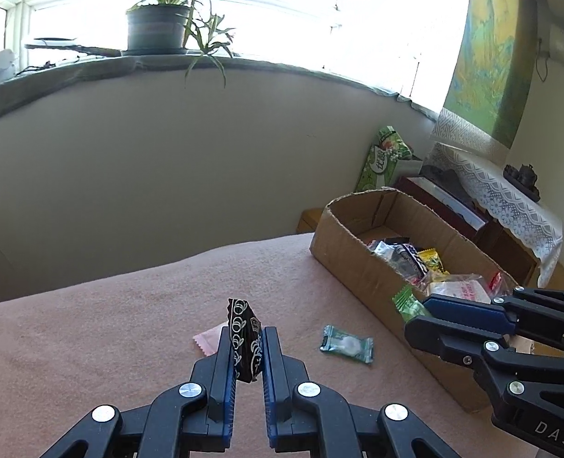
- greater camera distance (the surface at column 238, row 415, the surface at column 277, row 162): the surface at column 277, row 162
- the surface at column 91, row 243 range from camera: 55.6cm
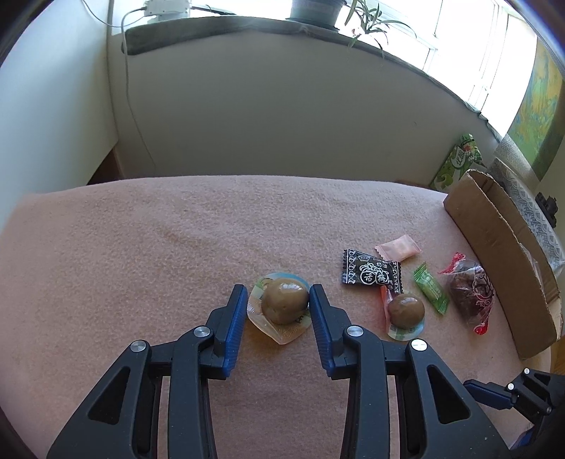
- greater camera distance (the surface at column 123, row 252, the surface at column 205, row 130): the surface at column 205, row 130
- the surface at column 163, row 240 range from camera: 13.8cm
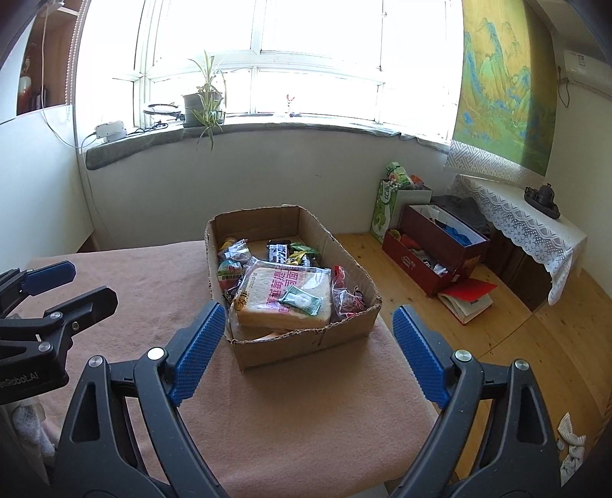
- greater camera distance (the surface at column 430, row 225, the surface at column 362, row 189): the surface at column 362, row 189
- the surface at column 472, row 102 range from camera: 74.0cm
